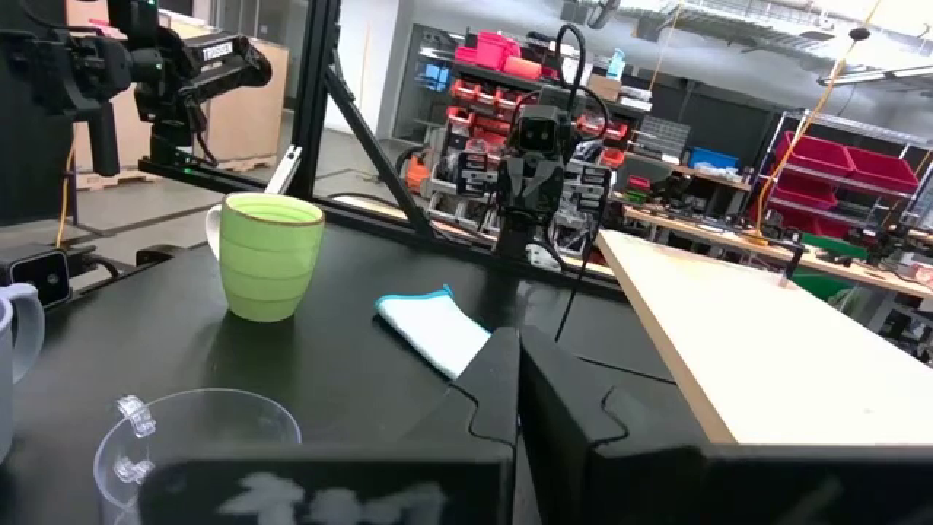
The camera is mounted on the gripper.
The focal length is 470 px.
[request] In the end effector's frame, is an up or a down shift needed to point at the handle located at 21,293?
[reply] Down.
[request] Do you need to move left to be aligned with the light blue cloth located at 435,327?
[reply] Yes.
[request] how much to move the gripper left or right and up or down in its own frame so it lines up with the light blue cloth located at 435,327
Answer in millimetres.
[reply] 51mm left, then 188mm down.
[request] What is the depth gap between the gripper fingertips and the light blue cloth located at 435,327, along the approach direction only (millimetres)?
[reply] 351mm.
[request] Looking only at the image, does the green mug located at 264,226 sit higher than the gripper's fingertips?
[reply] Yes.
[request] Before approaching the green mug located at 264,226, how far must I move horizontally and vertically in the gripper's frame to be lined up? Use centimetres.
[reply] 19.1cm left, then 6.0cm down.
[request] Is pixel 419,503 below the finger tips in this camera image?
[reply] Yes.
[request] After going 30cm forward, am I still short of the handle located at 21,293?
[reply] No.
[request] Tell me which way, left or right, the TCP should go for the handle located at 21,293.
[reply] Left.
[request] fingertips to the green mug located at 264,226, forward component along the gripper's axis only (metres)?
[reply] 0.294m.
